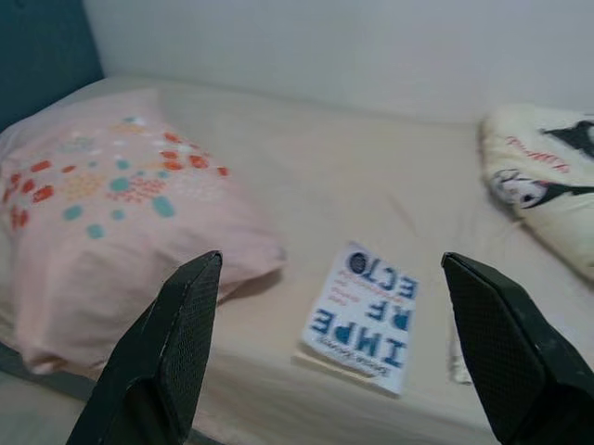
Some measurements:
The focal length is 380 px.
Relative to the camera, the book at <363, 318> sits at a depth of 22in.
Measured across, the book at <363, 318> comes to 6in.
